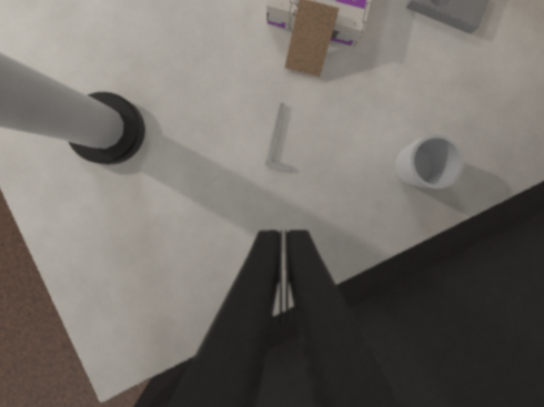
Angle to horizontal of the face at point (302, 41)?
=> 39°
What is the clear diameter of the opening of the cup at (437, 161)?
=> 2.2 inches
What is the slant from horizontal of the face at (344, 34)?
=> 90°
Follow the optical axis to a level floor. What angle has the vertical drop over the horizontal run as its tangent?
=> 88°
